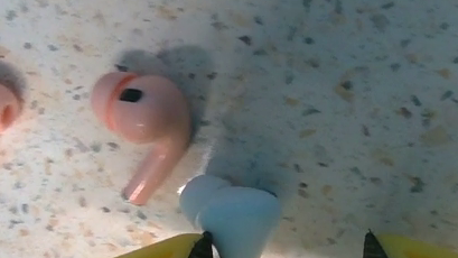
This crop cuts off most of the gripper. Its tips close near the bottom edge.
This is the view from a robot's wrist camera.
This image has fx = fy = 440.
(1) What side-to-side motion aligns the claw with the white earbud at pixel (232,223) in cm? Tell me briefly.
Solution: Estimate: 1.1 cm to the left.
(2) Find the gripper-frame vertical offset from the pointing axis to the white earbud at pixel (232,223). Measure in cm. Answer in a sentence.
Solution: Offset is 0.9 cm up.
